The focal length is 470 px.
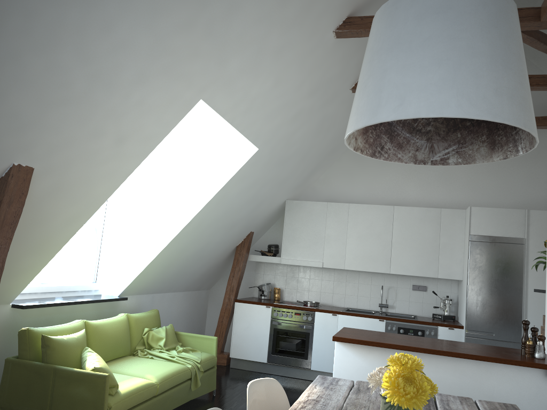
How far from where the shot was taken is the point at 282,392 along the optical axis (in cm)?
269

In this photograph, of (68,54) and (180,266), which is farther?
(180,266)

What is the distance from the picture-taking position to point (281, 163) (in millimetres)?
5591

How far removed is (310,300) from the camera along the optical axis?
693 centimetres

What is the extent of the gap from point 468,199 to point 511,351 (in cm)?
306

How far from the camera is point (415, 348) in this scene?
142 inches

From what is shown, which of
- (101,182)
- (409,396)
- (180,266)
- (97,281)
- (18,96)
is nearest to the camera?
(409,396)

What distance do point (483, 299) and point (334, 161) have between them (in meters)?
2.79

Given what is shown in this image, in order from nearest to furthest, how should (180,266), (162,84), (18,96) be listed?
(18,96)
(162,84)
(180,266)

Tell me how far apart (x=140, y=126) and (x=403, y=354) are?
2.24 metres

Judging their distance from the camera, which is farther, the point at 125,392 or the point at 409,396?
the point at 125,392

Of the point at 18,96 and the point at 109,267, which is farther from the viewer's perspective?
the point at 109,267

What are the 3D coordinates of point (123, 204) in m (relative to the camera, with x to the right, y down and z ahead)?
(-1.64, 0.00, 5.15)

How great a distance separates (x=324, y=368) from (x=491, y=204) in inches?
124

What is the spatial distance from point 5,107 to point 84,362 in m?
1.97

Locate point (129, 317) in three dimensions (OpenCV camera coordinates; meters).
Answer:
(-1.43, 1.11, 4.69)

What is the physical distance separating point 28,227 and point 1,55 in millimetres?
1359

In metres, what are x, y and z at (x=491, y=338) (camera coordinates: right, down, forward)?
(2.54, 1.56, 5.54)

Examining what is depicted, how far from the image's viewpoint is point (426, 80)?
5.08 feet

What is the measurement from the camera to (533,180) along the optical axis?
6373mm

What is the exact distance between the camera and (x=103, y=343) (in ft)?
13.5

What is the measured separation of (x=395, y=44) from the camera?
1664 millimetres

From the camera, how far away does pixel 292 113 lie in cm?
478
